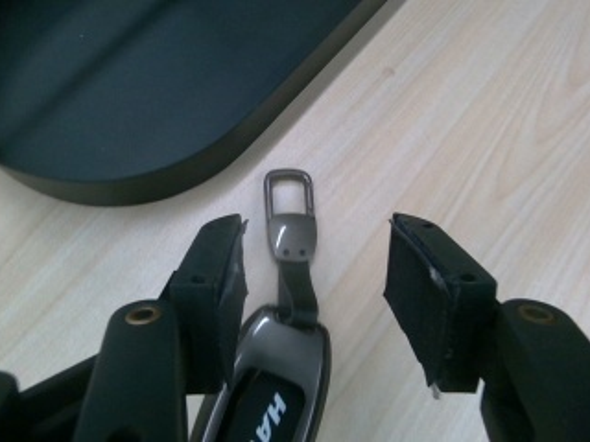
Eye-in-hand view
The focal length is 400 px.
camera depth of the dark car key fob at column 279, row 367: 144 millimeters.
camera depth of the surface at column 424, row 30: 216 millimeters.
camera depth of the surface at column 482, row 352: 77 millimeters.
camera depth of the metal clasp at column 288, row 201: 180 millimeters.
